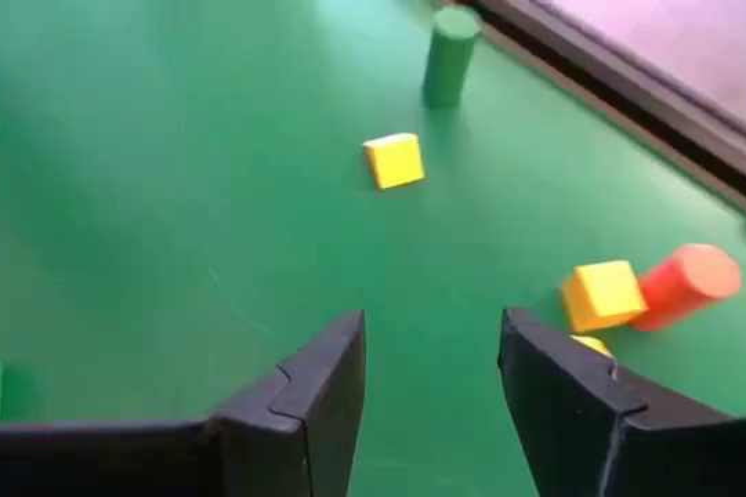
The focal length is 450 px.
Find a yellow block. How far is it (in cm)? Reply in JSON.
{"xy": [394, 159], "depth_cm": 28.9}
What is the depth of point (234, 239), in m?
0.272
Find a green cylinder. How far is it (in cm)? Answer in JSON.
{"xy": [451, 55], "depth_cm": 29.3}
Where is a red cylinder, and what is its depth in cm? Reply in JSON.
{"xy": [687, 280], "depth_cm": 21.4}
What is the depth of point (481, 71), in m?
0.352
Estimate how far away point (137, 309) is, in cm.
24.8
